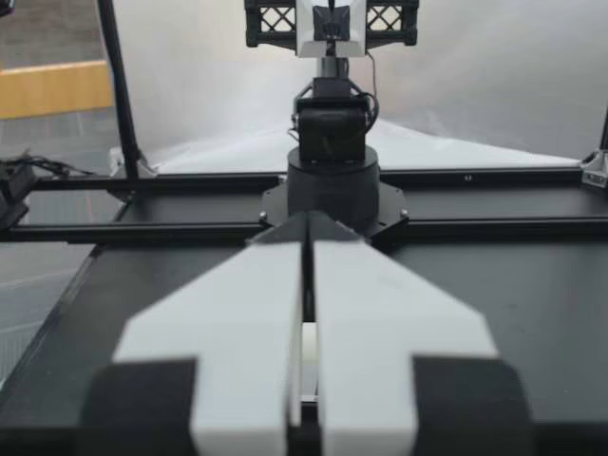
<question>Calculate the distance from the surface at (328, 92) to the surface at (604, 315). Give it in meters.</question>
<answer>0.374 m</answer>
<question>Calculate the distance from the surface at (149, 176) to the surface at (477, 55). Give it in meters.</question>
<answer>0.617 m</answer>
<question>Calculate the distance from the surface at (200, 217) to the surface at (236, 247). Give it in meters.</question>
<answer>0.111 m</answer>
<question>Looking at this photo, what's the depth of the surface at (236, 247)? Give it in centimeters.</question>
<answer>79.2 cm</answer>
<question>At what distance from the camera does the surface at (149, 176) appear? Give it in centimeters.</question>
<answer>101.7 cm</answer>
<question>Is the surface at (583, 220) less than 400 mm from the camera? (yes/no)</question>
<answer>no</answer>
